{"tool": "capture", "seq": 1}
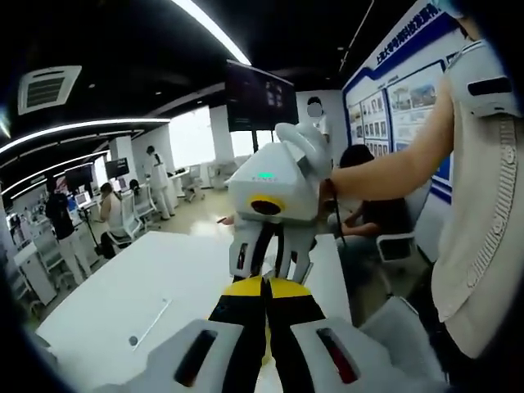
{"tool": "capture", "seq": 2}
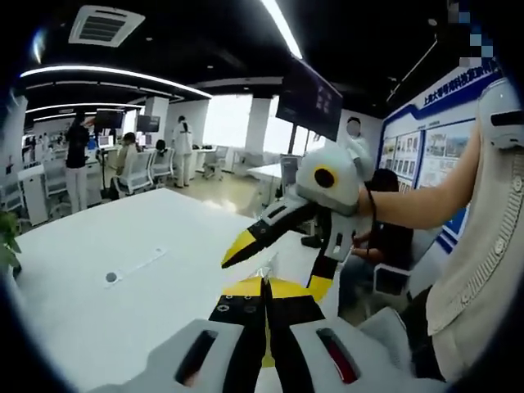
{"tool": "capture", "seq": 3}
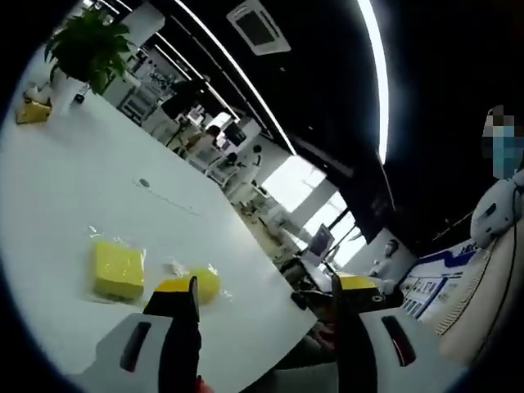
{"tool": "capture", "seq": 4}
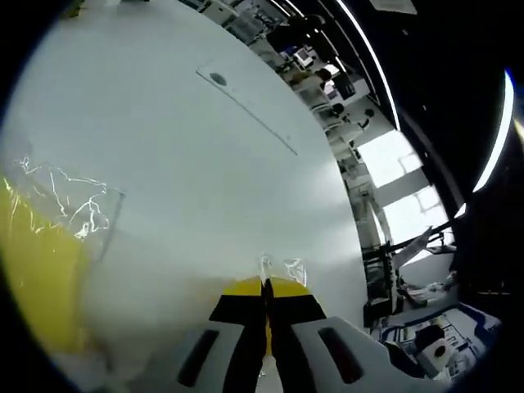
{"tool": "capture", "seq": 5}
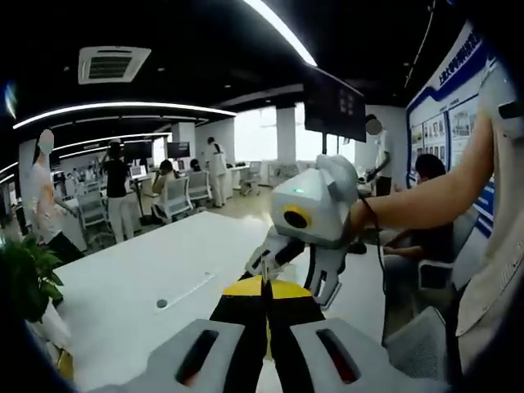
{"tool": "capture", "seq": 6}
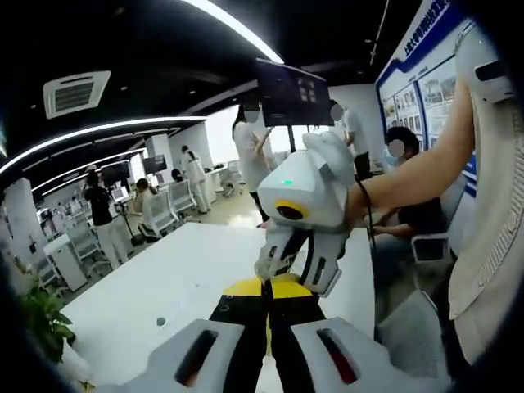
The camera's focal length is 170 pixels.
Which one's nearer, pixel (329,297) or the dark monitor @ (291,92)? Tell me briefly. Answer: Going with pixel (329,297).
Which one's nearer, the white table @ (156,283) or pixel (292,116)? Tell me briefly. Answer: The white table @ (156,283), I think.
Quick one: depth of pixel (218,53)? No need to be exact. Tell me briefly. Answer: Somewhere near 208 cm.
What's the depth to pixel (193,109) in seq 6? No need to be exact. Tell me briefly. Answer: Looks like 436 cm.
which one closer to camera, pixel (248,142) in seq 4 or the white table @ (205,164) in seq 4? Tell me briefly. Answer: The white table @ (205,164) in seq 4 is closest.
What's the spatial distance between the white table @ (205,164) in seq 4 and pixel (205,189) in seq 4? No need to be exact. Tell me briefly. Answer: It's about 3 cm.
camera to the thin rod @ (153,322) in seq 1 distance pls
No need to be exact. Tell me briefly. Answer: Looks like 36 cm.
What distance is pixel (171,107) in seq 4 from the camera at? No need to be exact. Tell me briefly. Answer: Looks like 16 cm.
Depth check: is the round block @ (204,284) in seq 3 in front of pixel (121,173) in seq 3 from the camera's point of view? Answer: yes
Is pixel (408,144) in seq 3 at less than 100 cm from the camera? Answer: no
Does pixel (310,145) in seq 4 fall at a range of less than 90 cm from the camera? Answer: yes
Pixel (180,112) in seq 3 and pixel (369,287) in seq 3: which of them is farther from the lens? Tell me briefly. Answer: Pixel (180,112) in seq 3 is further.
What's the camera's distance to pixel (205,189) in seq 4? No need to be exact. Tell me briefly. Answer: Depth: 17 cm.
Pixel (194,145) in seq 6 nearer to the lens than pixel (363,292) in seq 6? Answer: no
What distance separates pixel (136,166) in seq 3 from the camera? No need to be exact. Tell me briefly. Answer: The depth is 49 cm.
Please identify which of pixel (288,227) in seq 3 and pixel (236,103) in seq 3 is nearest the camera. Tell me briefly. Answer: It looks like pixel (288,227) in seq 3 is nearer.
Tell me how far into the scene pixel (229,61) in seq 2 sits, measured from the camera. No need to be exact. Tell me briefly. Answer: Somewhere near 286 cm.
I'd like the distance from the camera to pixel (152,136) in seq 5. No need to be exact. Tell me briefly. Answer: Somewhere near 603 cm.
